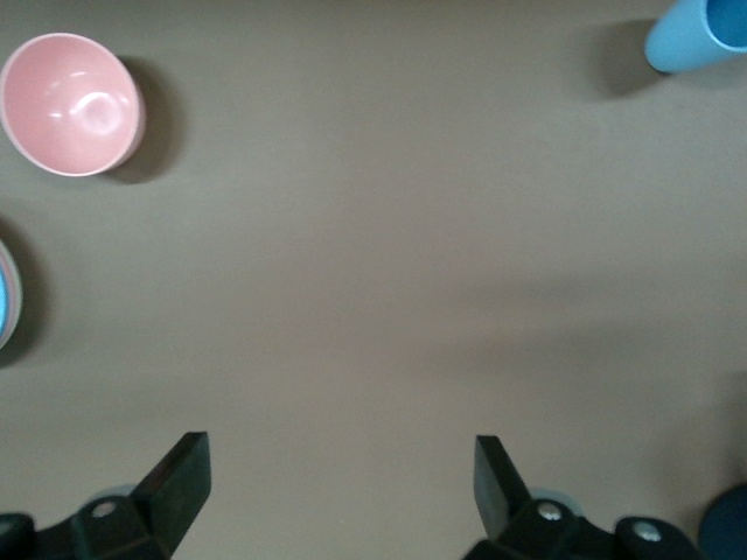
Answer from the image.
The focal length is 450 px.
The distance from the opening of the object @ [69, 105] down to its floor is 1.6in.
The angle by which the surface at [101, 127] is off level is 3 degrees.
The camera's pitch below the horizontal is 81 degrees.
